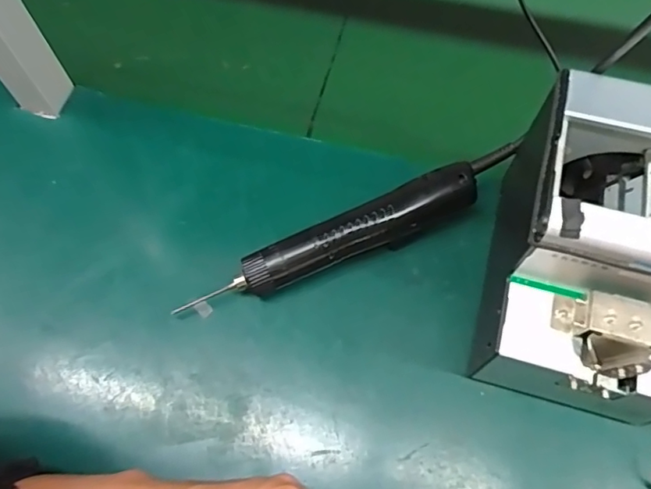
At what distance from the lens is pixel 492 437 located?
1.267ft

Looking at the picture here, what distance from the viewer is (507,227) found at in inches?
17.28

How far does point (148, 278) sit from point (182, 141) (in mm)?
138

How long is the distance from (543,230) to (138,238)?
0.327 metres

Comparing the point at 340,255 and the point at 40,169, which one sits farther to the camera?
the point at 40,169

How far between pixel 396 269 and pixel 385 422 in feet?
0.403

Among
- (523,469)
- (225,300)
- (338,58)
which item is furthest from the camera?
(338,58)

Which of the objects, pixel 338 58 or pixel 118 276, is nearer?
pixel 118 276

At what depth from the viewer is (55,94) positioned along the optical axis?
0.499 metres

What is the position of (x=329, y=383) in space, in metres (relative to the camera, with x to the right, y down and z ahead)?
(0.003, 0.108, 0.409)

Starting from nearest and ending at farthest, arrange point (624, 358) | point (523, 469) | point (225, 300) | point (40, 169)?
point (624, 358), point (523, 469), point (225, 300), point (40, 169)

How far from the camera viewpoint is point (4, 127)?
20.02 inches

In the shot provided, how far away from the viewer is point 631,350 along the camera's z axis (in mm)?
319

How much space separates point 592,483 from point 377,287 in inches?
8.18

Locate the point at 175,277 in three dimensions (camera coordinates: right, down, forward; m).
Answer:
(-0.126, 0.028, 0.443)

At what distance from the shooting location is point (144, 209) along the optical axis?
1.530 ft

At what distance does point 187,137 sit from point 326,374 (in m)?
0.259

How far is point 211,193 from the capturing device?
0.463 m

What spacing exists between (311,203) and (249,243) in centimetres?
6.4

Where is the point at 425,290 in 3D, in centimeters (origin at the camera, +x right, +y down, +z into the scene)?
(8.2, 3.8, 43.3)

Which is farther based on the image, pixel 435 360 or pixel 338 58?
pixel 338 58

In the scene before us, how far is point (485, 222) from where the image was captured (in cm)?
45.6

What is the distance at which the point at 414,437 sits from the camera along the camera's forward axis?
39.0 centimetres
